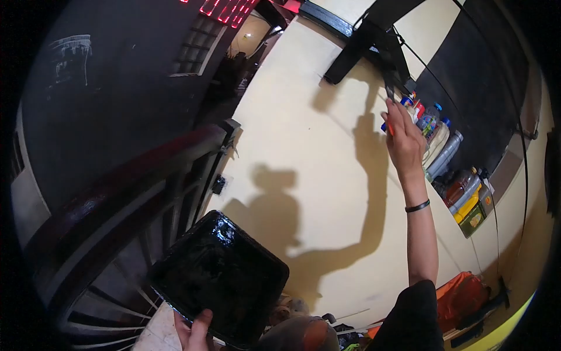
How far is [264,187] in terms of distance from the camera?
576 millimetres

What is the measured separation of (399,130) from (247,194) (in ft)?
1.614

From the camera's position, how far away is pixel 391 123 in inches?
10.63

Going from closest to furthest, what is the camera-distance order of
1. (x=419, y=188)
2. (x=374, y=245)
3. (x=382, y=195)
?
(x=419, y=188) → (x=382, y=195) → (x=374, y=245)

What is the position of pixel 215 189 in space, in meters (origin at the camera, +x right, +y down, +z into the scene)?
(-0.249, 0.059, 0.603)

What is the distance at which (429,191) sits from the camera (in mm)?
426

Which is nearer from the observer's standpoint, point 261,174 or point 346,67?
point 346,67

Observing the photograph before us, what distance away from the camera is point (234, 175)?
1.873ft

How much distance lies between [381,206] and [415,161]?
0.908ft

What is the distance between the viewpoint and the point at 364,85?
0.374 metres

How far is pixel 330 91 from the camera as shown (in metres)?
0.400

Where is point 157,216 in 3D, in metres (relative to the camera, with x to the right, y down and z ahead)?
(-0.268, 0.091, 0.297)

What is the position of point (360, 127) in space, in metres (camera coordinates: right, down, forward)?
(0.190, -0.117, 0.422)

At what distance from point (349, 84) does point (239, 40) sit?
7335 millimetres

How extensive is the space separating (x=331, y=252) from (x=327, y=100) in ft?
1.783

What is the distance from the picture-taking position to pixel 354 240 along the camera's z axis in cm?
59.1

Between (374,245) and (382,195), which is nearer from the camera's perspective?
(382,195)

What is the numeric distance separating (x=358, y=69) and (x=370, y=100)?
8.3 centimetres

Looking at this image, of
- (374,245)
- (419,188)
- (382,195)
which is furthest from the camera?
(374,245)

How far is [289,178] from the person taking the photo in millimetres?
541

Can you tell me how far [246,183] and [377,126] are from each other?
0.429 metres

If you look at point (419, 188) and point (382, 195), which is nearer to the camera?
point (419, 188)

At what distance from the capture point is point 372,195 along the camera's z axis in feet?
1.659
